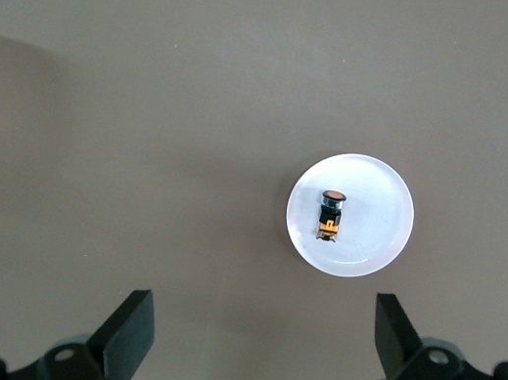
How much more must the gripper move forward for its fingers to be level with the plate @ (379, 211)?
About 39.3 cm along the axis.

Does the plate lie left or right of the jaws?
Confirmed: right.

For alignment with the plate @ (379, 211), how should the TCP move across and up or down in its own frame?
Move the gripper 14.2 cm right and 5.6 cm down.

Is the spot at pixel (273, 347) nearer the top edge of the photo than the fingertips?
No.

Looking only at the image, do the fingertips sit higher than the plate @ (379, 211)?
No.

